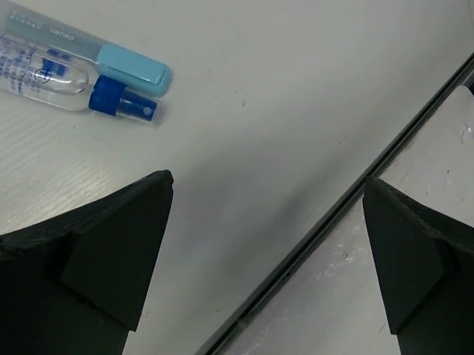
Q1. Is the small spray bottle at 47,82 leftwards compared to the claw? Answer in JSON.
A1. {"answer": true}

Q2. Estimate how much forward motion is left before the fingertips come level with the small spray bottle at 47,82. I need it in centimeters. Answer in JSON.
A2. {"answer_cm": 7.1}

